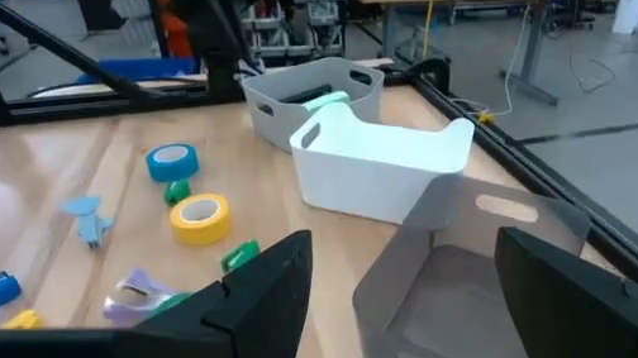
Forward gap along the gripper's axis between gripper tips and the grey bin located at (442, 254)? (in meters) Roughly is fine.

approx. 0.27 meters

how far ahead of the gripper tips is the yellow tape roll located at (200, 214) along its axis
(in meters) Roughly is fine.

approx. 0.32 meters

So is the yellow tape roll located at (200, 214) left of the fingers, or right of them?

left

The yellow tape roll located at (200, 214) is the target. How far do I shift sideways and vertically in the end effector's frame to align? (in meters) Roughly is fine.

0.20 meters left, 0.15 meters down

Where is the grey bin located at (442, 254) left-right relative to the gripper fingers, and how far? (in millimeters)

68 millimeters right

